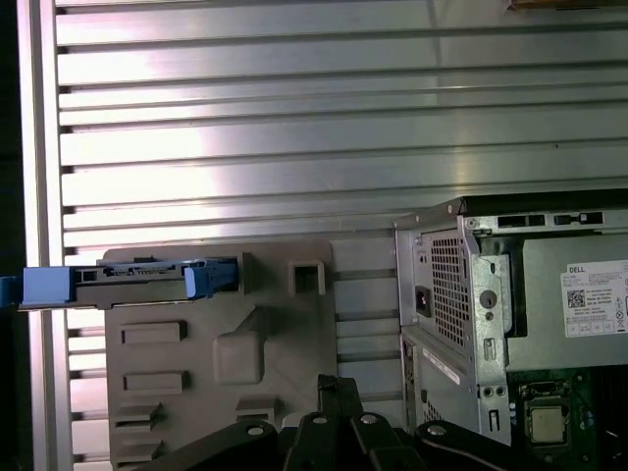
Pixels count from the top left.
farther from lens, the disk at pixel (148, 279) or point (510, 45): point (510, 45)
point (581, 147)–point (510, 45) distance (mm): 126
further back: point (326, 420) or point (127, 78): point (127, 78)
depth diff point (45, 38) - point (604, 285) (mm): 156
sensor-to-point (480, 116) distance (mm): 388
